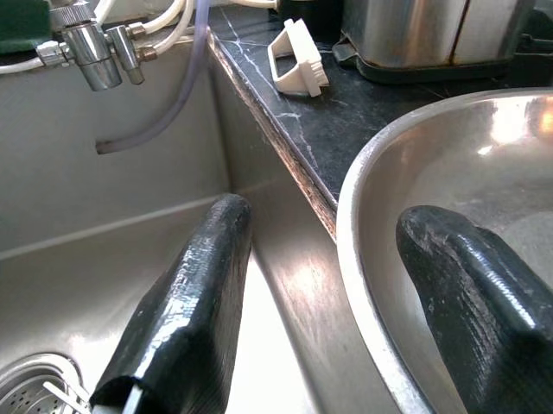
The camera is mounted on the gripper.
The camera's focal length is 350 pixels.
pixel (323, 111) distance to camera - 0.211 meters.
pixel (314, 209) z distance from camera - 0.165 meters.
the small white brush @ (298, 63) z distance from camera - 0.215 meters.
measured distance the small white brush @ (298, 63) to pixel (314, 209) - 0.103 meters.
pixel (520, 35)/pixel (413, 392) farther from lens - Pixel (520, 35).
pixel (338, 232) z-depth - 0.104 meters.
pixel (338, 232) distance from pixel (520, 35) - 0.221 meters.
